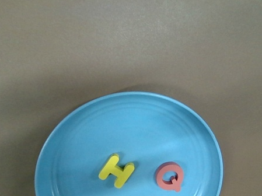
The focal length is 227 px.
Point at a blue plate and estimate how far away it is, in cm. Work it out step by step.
Location: (129, 124)
Opposite edges: (35, 174), (222, 174)
Size in pixels = 222 - 35 = 187 px
Physical size ~ 19.5 cm
Depth = focal length * physical size / size in pixels = 227 * 19.5 / 187 = 23.7 cm
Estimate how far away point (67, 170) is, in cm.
24.3
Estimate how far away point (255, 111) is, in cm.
26.0
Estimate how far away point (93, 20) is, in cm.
21.4
